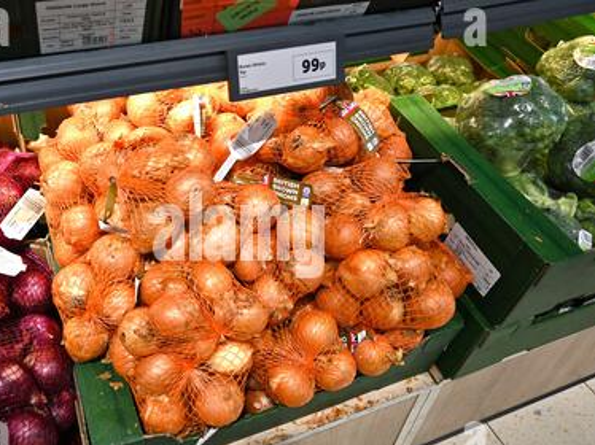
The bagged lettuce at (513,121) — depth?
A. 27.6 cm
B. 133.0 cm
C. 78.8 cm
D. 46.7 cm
B
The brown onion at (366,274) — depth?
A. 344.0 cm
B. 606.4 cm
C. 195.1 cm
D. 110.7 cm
D
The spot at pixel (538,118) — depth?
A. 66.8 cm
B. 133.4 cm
B
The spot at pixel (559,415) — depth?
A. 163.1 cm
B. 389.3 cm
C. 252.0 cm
A
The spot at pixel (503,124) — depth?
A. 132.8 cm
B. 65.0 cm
A
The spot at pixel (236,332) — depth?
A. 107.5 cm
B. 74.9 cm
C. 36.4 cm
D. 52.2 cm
A
